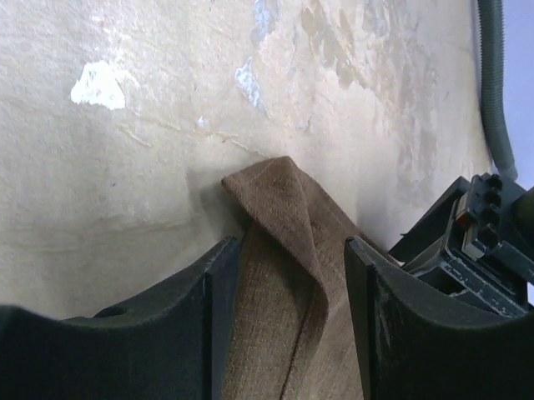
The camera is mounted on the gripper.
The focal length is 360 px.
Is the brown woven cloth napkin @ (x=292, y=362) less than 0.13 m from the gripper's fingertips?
yes
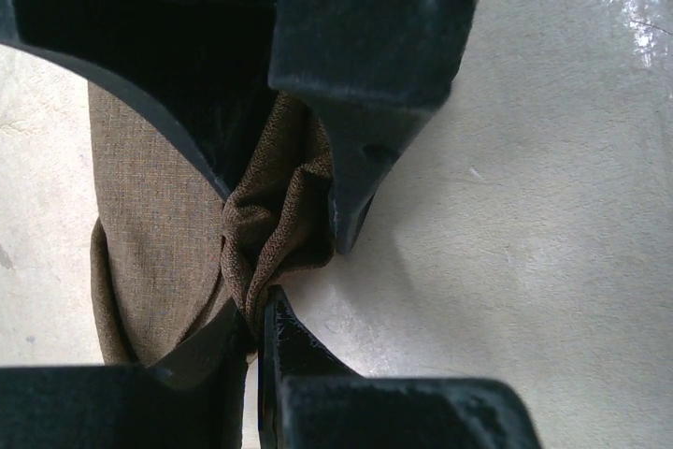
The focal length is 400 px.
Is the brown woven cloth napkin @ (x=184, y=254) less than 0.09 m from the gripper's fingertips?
yes
